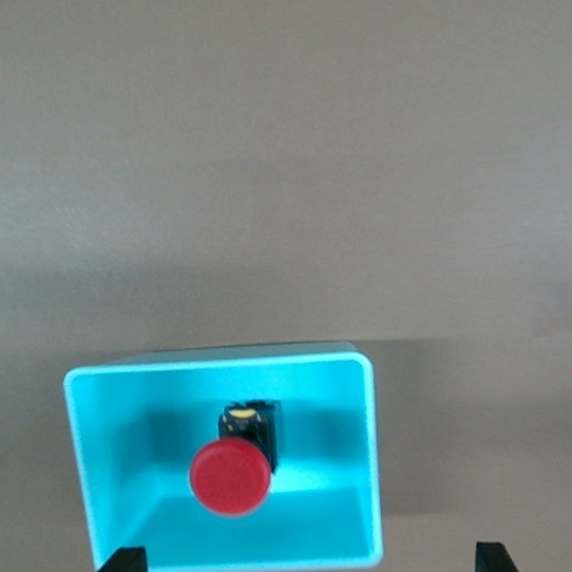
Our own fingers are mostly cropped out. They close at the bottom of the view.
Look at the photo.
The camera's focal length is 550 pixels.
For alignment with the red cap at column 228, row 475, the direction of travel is left.
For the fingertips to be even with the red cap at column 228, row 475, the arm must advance 9 centimetres.
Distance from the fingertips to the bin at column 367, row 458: 11 centimetres.
